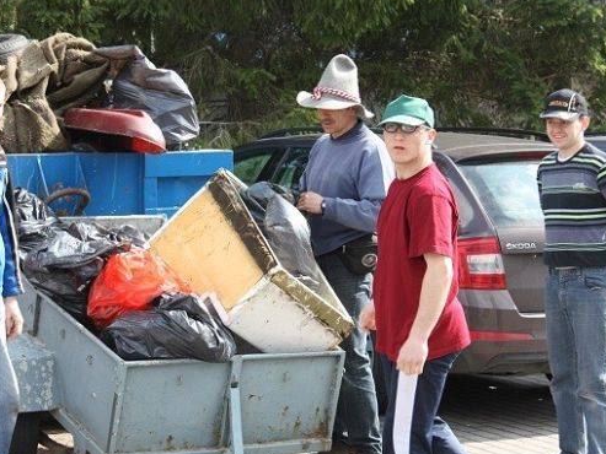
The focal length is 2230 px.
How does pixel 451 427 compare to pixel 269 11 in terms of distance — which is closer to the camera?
pixel 451 427

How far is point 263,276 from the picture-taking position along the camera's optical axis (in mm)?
9825

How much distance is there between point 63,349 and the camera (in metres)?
10.3

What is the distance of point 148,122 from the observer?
12.5m

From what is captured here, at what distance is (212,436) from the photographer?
396 inches

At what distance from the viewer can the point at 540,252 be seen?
12.4 meters

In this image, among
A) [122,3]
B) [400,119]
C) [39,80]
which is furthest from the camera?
[122,3]

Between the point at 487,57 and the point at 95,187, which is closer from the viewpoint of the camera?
the point at 95,187

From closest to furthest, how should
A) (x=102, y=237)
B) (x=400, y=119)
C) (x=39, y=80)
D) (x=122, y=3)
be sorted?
1. (x=400, y=119)
2. (x=102, y=237)
3. (x=39, y=80)
4. (x=122, y=3)

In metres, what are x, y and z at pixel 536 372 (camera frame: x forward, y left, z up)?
(12.66, -1.33, -0.83)

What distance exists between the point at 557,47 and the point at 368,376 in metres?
11.8

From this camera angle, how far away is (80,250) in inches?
411

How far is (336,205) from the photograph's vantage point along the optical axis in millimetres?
10895

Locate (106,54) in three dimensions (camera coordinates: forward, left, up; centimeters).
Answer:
(1347, 119, 105)

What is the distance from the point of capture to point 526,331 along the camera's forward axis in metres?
12.4

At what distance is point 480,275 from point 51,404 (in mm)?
3006

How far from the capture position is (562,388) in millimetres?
11380

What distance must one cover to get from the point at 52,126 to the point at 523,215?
273 centimetres

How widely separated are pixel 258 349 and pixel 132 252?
2.60 ft

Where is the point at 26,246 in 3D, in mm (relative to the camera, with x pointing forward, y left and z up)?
(10754, 1339, -92)

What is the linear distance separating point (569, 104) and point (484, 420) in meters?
3.30

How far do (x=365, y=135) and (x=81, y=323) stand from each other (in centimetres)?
185

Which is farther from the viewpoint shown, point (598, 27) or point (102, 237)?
point (598, 27)
